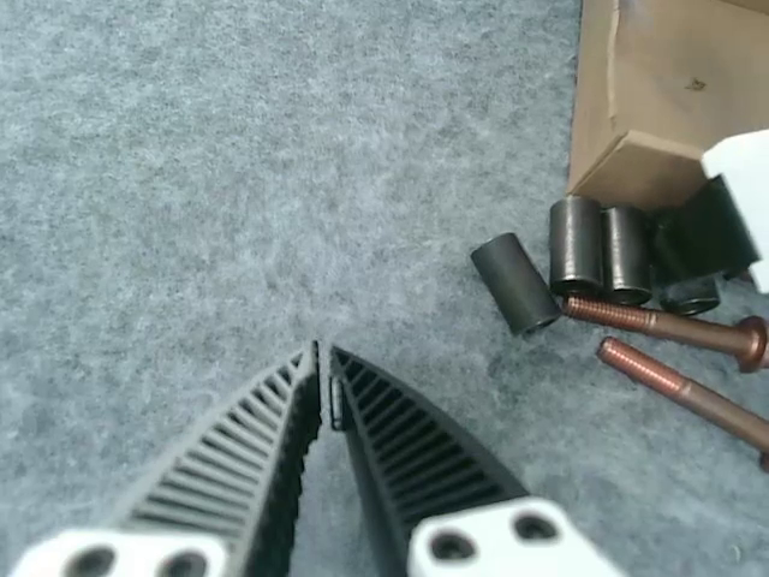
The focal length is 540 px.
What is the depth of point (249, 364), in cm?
17.0
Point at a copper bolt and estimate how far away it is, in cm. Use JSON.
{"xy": [743, 339], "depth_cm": 18.2}
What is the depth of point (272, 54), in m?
0.215
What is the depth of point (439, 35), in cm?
23.0
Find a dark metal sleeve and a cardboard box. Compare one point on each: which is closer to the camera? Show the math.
Dark metal sleeve: at (526, 305), depth: about 16.9 cm
Cardboard box: at (674, 71), depth: about 24.3 cm
Comparison: 16.9 < 24.3
Closer to the camera: dark metal sleeve
